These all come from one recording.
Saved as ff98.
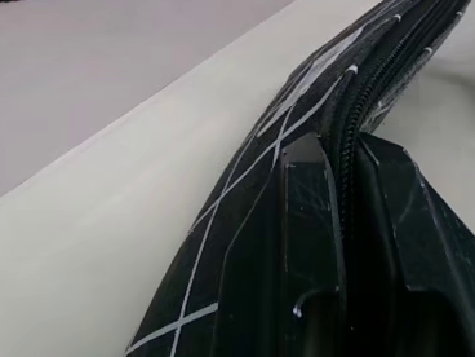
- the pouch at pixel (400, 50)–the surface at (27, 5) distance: 476 millimetres
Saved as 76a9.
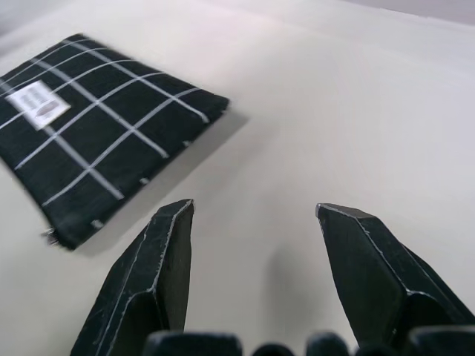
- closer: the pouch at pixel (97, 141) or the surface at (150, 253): the surface at (150, 253)
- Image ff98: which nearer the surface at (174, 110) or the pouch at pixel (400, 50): the pouch at pixel (400, 50)
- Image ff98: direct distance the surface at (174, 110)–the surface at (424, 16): 186 millimetres
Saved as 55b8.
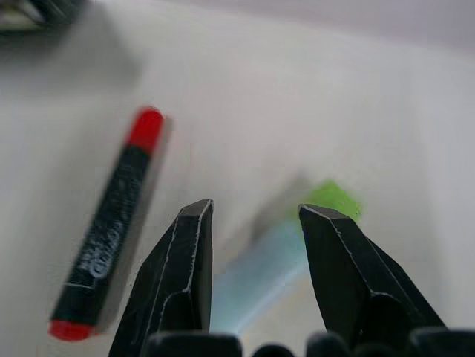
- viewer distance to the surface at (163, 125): 184 millimetres
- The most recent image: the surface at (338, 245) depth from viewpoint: 72 millimetres
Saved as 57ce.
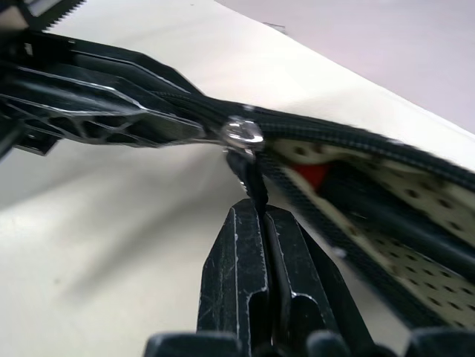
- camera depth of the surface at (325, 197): 94 millimetres
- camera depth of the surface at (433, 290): 84 millimetres
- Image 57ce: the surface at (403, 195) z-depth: 87 millimetres
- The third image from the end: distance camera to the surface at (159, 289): 60 millimetres
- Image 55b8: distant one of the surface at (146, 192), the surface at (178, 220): the surface at (146, 192)
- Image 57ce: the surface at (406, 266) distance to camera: 83 millimetres
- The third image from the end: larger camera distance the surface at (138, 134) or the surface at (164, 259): the surface at (138, 134)
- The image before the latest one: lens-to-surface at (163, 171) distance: 169 millimetres
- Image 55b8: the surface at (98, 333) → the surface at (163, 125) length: 117 millimetres
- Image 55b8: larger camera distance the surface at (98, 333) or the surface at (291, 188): the surface at (291, 188)
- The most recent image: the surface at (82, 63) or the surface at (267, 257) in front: the surface at (267, 257)
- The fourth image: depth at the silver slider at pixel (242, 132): 82 millimetres
